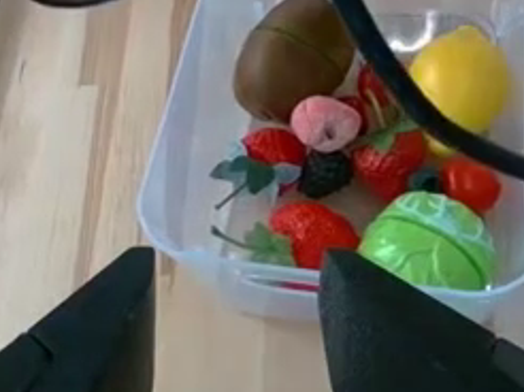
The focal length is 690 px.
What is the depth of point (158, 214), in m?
0.308
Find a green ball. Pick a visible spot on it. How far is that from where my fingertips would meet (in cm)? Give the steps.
Where the fingertips would meet: pixel (251, 286), depth: about 11.0 cm
Green ball: pixel (433, 241), depth: about 24.2 cm
Ahead = object depth - fingertip depth = 24.2 - 11.0 = 13.2 cm
Right of the fingertips: about 7.6 cm
Down from the fingertips: about 0.8 cm
Distance = sqrt(ahead^2 + right^2 + down^2) = sqrt(13.2^2 + 7.6^2 + 0.8^2) = 15.3 cm
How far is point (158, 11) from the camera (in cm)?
41.4
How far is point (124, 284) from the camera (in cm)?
9.0
